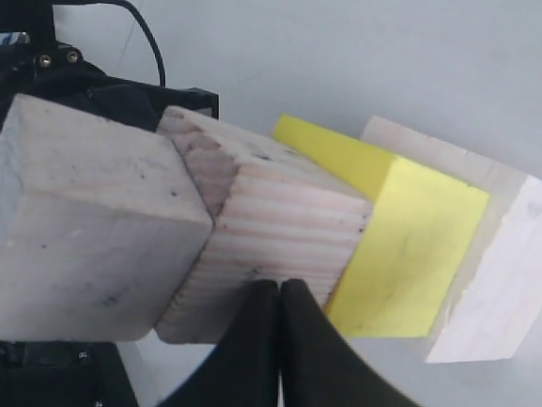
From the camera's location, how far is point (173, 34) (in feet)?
1.987

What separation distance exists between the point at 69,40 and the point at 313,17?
78.4 centimetres

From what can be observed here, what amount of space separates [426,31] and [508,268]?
18.3 cm

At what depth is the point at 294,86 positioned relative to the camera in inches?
15.73

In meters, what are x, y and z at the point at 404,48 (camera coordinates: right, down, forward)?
(0.092, -0.107, 0.317)

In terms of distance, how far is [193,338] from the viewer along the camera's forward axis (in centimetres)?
12.4

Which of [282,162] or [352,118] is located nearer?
[282,162]

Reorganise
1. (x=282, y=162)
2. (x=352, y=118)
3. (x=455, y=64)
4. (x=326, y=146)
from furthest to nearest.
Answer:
(x=352, y=118) → (x=455, y=64) → (x=326, y=146) → (x=282, y=162)

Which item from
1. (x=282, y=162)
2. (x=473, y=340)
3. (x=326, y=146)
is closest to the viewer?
(x=282, y=162)

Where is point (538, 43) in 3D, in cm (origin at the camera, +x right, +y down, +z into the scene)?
(14.5, -8.7, 25.0)

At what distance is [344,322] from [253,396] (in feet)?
0.288

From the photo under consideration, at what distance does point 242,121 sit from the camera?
0.449 m

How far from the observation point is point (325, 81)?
1.218 ft

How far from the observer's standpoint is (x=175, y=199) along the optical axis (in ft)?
0.357

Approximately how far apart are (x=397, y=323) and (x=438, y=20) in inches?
8.60

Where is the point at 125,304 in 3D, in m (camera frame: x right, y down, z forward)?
(-0.034, 0.023, 0.109)

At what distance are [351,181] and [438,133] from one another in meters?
0.163

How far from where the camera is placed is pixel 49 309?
9.9cm

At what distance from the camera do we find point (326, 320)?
0.096 m

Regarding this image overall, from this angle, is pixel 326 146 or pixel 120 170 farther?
pixel 326 146

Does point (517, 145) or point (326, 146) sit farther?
point (517, 145)

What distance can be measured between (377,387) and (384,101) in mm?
276

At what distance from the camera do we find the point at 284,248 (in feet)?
0.414
